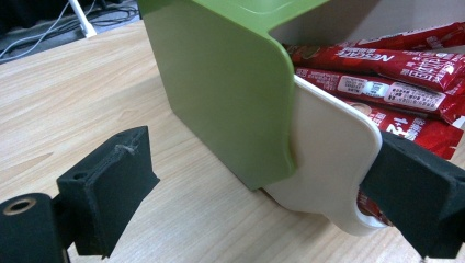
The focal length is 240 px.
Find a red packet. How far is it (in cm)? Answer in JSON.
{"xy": [382, 90], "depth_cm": 14.4}
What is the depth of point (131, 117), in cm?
24.1
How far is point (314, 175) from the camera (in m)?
0.107
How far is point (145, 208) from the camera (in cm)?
18.0
